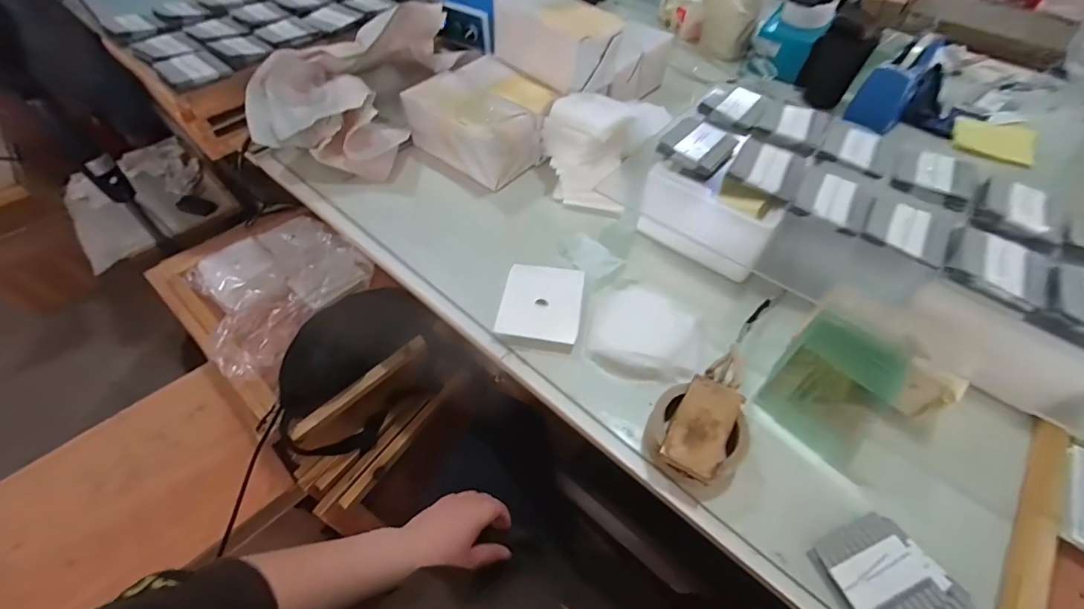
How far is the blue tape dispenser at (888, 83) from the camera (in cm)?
81.4
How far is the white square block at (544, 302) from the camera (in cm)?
57.1
